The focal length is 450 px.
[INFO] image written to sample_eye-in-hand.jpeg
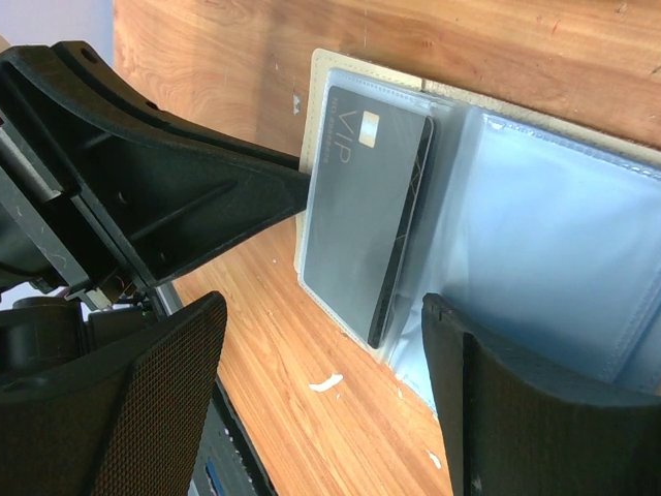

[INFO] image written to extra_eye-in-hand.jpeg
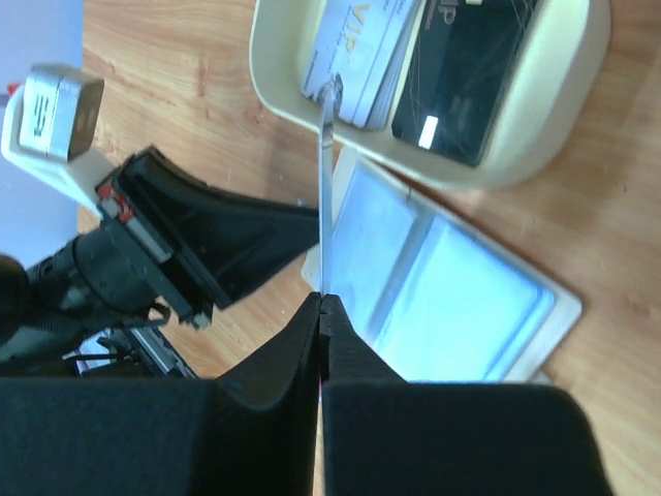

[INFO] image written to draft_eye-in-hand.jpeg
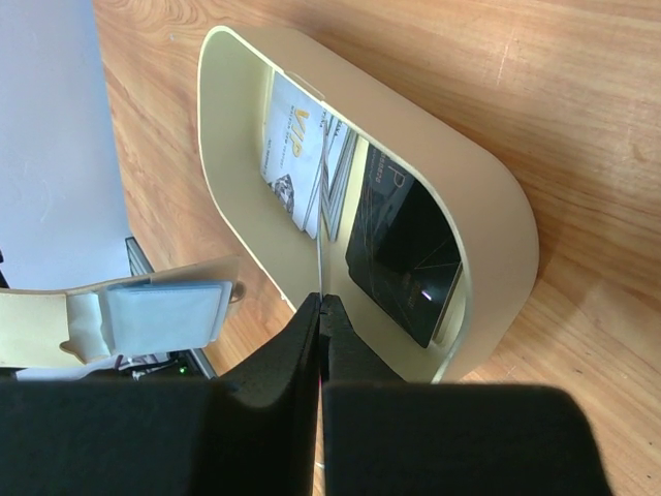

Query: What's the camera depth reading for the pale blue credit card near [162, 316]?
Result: Somewhere near 28.7 cm.
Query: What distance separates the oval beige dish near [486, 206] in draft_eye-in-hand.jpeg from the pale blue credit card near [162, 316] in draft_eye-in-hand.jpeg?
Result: Roughly 22.9 cm.
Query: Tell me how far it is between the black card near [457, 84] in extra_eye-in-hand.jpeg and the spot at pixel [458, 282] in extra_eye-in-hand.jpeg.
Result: It comes to 9.9 cm.
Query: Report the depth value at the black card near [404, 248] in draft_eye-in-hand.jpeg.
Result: I'd say 18.7 cm.
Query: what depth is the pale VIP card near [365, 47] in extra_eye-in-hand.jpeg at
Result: About 24.8 cm from the camera.
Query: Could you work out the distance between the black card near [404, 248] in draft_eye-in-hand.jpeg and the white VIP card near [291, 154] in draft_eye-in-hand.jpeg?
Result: It's about 8.6 cm.
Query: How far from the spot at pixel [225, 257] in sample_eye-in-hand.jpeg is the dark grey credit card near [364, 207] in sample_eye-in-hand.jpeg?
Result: Around 18.0 cm.
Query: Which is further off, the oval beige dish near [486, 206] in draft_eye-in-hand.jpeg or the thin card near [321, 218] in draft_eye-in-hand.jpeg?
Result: The thin card is deeper.
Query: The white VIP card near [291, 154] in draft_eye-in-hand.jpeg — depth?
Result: 23.5 cm or so.
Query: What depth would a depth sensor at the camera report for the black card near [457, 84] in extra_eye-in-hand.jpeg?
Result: I'd say 21.4 cm.
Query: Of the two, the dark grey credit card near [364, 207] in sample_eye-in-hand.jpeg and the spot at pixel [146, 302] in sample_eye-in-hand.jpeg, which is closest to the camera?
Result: The dark grey credit card near [364, 207] in sample_eye-in-hand.jpeg is nearer the lens.
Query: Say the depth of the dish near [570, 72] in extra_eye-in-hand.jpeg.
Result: Estimated at 15.8 cm.
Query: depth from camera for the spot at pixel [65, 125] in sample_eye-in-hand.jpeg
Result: Its depth is about 16.7 cm.
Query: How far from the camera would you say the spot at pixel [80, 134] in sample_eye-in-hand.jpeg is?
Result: That's 16.8 cm.
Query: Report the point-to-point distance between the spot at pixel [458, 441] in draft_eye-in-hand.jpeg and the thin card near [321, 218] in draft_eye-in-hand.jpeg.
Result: It comes to 20.2 cm.
